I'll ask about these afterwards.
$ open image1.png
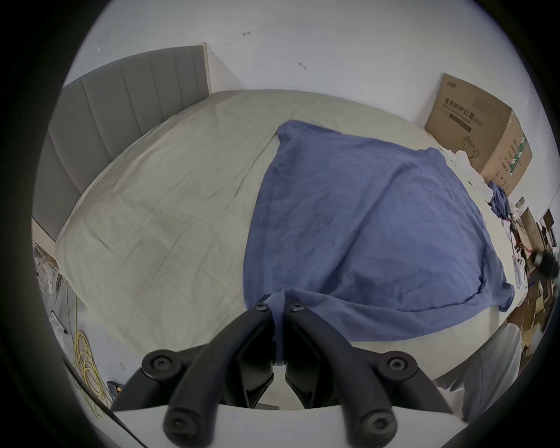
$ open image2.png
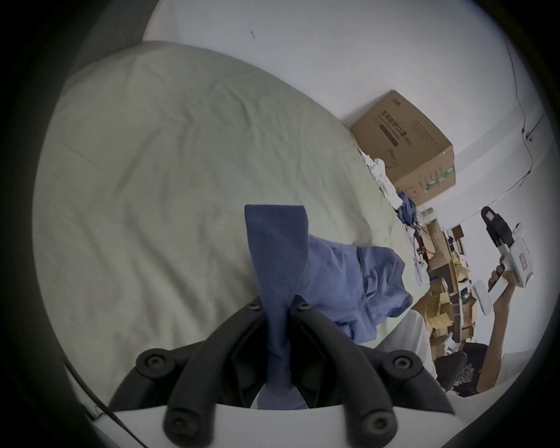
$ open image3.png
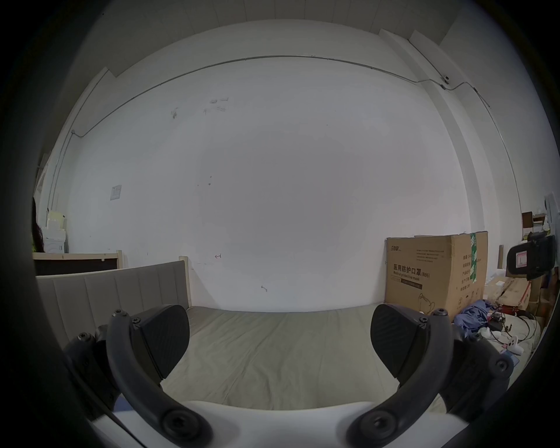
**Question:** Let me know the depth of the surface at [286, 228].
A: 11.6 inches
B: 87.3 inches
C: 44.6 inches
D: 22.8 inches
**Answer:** C

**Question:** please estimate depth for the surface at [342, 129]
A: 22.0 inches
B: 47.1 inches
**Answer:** B

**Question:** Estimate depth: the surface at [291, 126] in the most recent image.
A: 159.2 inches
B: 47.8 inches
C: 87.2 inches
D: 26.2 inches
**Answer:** B

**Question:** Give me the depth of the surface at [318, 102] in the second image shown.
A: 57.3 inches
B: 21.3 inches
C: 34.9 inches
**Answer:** C

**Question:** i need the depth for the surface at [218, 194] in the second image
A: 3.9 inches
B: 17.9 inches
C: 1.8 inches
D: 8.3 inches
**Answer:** D

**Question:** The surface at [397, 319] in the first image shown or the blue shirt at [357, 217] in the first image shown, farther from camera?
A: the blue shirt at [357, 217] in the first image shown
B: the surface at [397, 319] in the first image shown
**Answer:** A

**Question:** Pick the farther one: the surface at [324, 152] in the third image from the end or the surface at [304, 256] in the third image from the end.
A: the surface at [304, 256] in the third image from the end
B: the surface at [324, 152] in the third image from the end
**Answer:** B

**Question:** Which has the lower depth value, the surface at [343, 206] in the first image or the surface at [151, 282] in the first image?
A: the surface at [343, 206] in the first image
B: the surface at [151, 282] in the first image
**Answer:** B

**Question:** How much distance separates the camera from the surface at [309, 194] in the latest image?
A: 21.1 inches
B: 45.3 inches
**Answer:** B

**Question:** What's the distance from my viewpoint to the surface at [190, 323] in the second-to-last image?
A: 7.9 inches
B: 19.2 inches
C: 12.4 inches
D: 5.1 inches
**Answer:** D

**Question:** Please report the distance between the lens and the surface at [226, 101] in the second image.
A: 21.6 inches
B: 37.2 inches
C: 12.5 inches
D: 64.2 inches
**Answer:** C

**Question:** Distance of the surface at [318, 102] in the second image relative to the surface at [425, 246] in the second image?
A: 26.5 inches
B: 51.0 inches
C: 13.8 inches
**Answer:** B

